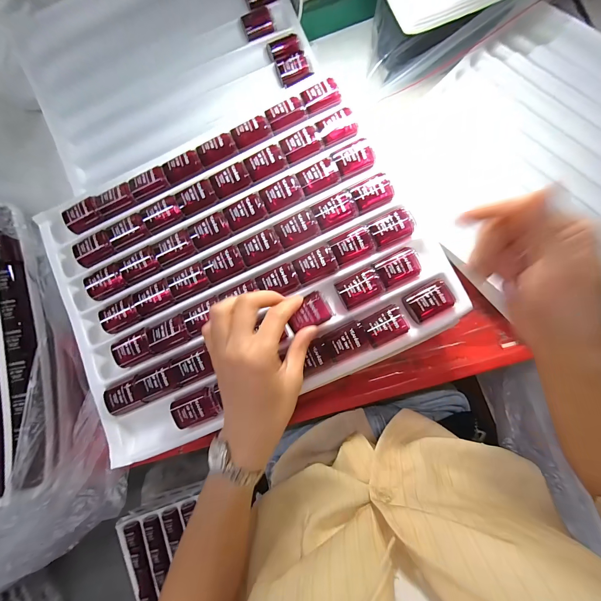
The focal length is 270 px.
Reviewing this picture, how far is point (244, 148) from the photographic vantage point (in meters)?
0.305

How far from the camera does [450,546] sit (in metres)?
0.185

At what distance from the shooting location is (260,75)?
1.309 feet

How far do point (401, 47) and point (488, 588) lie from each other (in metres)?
0.538

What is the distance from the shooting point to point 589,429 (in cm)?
22.4

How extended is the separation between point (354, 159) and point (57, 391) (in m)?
0.492

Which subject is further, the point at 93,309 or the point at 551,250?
the point at 93,309

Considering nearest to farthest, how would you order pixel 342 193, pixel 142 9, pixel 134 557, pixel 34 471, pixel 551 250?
pixel 551 250, pixel 342 193, pixel 34 471, pixel 142 9, pixel 134 557

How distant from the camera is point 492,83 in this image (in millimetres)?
350

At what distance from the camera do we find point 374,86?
1.235ft

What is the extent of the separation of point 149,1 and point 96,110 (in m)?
0.166

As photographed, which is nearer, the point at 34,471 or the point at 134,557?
the point at 34,471

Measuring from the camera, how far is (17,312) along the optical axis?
1.197 ft

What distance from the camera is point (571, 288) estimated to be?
164 mm

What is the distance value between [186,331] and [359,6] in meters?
0.509

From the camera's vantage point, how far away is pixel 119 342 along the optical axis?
0.299 meters

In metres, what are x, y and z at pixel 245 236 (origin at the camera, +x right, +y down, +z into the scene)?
(-0.059, -0.069, 0.293)

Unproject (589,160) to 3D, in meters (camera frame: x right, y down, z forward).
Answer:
(0.347, -0.168, 0.327)

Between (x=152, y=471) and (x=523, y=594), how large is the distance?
0.825 meters

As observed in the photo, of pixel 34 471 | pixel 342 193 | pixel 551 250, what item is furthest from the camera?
pixel 34 471

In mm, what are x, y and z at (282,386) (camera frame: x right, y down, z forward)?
(-14, 68, 215)

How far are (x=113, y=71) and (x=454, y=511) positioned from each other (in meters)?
0.677

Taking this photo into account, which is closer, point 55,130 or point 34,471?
point 34,471
